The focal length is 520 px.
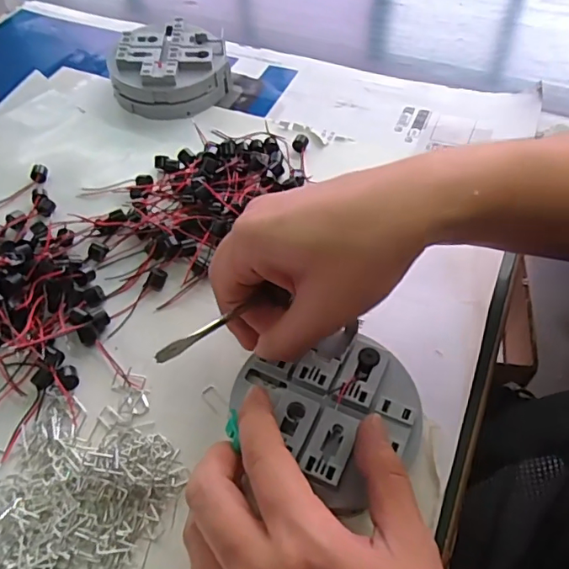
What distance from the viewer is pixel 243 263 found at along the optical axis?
0.817ft

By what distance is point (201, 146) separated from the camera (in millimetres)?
425

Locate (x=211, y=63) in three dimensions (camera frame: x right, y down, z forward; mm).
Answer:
(-64, -194, 458)

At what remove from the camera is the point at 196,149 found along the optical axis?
42.5 centimetres

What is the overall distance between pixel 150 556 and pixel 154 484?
0.033m

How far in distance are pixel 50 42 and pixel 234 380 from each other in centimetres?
48.1

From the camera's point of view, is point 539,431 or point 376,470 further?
point 539,431

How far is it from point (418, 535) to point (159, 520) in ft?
0.419

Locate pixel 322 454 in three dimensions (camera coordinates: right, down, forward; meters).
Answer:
(0.019, 0.086, 0.264)

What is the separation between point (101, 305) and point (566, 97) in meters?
0.906

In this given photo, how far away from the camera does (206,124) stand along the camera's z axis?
0.470 m

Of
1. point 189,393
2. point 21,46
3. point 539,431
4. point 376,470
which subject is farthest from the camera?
point 21,46

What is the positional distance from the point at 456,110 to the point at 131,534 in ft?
1.328

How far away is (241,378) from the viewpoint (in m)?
0.297

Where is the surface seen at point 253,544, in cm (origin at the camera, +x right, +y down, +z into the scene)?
(-1.2, 10.2, 20.6)

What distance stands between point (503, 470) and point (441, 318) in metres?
0.149

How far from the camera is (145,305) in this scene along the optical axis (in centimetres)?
34.5

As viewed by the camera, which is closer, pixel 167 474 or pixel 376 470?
pixel 376 470

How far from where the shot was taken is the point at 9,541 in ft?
0.832

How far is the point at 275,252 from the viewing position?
23.9 centimetres

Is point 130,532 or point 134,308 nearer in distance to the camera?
point 130,532

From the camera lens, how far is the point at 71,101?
480mm

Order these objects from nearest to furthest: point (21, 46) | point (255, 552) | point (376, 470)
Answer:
point (255, 552) → point (376, 470) → point (21, 46)
